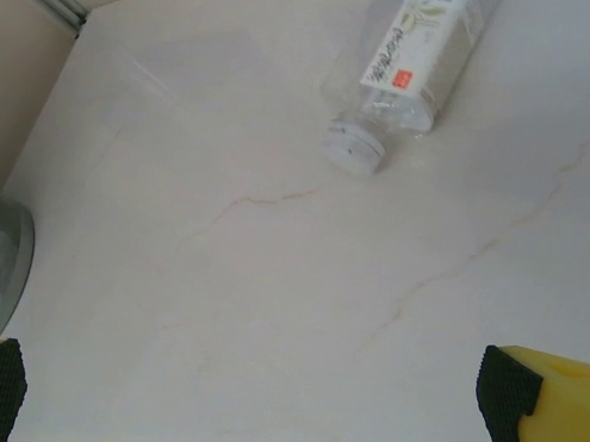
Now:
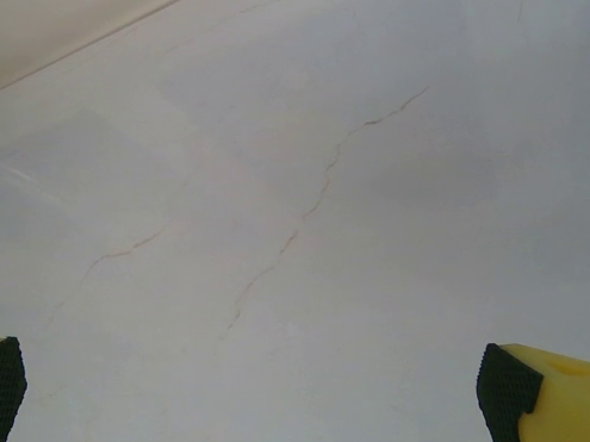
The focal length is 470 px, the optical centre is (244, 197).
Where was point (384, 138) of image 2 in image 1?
out of view
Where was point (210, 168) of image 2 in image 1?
[392, 130]
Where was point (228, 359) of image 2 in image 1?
[376, 361]
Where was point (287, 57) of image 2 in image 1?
[527, 10]
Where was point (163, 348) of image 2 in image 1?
[299, 322]
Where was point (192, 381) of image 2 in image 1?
[327, 370]
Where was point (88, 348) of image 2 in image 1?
[214, 293]
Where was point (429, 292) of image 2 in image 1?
out of view
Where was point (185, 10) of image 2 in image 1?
out of view
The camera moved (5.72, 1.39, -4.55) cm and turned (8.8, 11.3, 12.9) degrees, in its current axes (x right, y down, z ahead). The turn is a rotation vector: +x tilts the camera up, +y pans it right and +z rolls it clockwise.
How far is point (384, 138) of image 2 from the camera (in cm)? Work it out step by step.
Match in image 1: out of view, so can't triangulate
Depth by eye ~ 31.4 cm
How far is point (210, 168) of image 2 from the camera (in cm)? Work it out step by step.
Match in image 1: (392, 130)
Lens distortion: small
Corrected for the turn = (392, 130) rotated by (-8.8, -11.3, -12.9) degrees = (285, 184)
Disparity in x = 285 - 210 = 75 px
Pixels from centre = 285 - 244 = 41 px
Depth = (focal length * move right - pixels from centre * move ahead) / disparity = (470 * 5.72 - 41 * (-4.55)) / 75 = (2688.4 - (-186.55)) / 75 = 2874.95 / 75 = 38.3 cm
